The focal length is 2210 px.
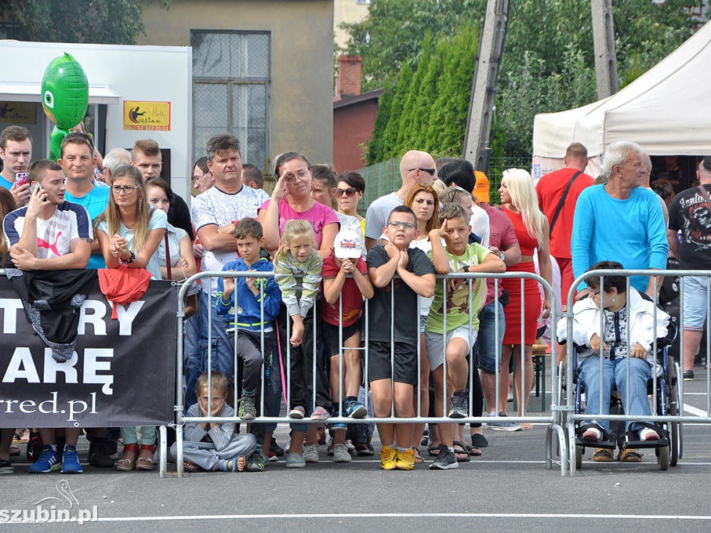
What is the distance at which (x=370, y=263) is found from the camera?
13.9 m

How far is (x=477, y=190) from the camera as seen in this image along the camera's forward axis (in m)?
20.2

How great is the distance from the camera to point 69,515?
1160 cm

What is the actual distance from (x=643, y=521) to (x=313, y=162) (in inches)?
1418

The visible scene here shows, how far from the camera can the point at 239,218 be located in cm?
1522

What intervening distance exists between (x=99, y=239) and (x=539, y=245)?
484 centimetres

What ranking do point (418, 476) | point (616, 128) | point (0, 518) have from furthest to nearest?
1. point (616, 128)
2. point (418, 476)
3. point (0, 518)

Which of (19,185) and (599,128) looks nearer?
(19,185)

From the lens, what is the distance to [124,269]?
545 inches

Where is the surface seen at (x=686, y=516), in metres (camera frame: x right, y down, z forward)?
(1.73, 1.31, 11.56)

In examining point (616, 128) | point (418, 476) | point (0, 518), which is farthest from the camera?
point (616, 128)

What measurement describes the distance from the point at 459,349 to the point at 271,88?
33220mm

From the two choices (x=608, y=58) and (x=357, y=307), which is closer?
(x=357, y=307)

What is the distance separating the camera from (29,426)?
542 inches

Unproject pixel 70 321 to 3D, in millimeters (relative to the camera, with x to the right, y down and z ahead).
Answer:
(-1774, 344, 13733)

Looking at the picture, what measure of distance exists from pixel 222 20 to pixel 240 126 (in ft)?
7.49

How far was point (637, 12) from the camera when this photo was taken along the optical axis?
7731 centimetres

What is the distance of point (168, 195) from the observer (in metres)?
15.0

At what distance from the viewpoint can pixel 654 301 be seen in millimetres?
14096

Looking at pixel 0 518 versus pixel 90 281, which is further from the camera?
pixel 90 281

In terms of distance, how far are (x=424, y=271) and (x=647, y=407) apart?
1.67 m

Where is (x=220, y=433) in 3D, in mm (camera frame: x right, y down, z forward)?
(-860, 1062, 14080)

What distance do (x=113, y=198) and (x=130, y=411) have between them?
1.34 metres
